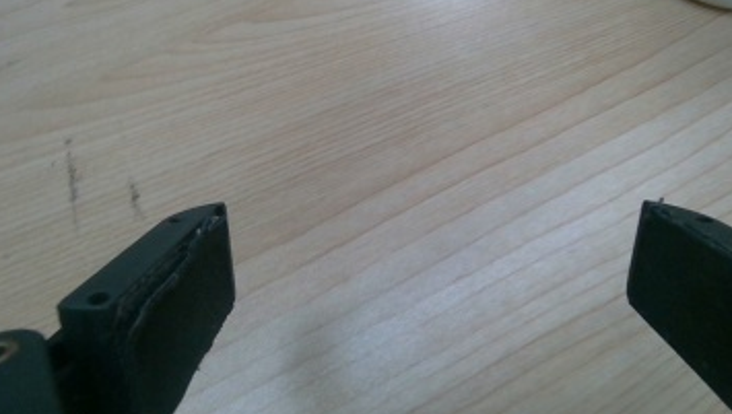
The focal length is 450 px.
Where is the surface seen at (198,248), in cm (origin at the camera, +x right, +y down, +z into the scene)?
(-3.0, 0.7, 8.1)

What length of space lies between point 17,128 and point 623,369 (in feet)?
0.76

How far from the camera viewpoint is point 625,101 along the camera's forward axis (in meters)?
0.16

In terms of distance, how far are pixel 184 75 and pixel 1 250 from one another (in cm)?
9.0

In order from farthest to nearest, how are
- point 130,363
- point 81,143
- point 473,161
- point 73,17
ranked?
1. point 73,17
2. point 81,143
3. point 473,161
4. point 130,363

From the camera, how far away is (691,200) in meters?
0.14

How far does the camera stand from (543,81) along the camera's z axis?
16.5cm

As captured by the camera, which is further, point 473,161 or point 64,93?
point 64,93

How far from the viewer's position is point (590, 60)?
0.17 metres

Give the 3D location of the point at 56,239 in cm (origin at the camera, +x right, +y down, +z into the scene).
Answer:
(-10.7, 1.1, 15.8)

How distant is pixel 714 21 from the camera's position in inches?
6.65

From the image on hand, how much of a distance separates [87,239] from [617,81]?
198mm

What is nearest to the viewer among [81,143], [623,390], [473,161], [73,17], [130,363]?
[130,363]

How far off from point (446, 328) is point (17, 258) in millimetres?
146

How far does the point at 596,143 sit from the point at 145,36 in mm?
191

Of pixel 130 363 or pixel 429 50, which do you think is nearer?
pixel 130 363

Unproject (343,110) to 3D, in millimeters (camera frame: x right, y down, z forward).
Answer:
(-8, -37, 169)

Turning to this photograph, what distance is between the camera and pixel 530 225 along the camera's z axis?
0.14 metres

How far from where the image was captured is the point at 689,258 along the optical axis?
0.07 m

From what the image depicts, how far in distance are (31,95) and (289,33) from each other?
0.11 meters

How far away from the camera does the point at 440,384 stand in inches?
4.90

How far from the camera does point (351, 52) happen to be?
181 millimetres

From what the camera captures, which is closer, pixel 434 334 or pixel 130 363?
pixel 130 363
